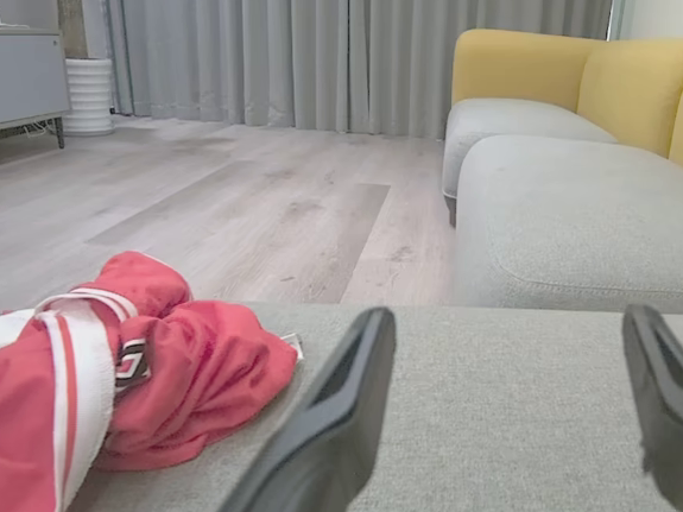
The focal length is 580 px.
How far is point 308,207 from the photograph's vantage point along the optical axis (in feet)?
7.052

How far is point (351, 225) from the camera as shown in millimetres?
1941

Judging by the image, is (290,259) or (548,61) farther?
(548,61)

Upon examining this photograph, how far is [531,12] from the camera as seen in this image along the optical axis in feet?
11.091

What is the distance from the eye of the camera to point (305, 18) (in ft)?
11.875

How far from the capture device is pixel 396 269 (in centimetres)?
158.0

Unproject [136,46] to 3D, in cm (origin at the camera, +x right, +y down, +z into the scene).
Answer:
(-115.1, -121.3, 382.8)

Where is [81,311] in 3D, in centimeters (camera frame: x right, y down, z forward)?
(-12.2, 2.8, 32.1)

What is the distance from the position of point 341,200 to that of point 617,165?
1.227 m

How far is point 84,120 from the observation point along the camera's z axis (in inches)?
126.74

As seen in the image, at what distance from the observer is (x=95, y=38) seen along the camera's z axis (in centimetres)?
375.6

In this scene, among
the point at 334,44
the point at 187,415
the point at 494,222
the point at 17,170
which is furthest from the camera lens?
the point at 334,44

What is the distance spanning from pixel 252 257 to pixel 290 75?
2.341m

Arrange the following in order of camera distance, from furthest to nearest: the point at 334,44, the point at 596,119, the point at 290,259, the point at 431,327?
1. the point at 334,44
2. the point at 596,119
3. the point at 290,259
4. the point at 431,327

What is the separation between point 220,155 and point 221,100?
1031mm

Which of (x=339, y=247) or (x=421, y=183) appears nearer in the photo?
(x=339, y=247)

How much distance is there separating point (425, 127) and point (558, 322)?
337.9 centimetres

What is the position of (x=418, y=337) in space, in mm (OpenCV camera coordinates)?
(55, 60, 425)

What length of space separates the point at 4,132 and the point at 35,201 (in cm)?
118.0

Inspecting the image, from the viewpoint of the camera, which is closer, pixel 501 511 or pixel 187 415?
pixel 501 511

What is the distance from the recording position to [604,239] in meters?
0.698

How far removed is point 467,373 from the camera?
1.194ft

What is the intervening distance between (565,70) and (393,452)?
2.738 meters
